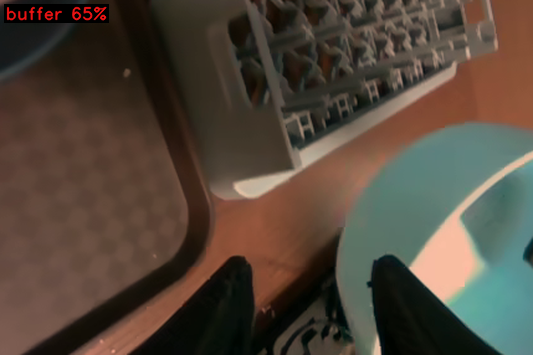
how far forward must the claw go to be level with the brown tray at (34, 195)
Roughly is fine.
13 cm
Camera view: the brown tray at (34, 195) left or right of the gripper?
left
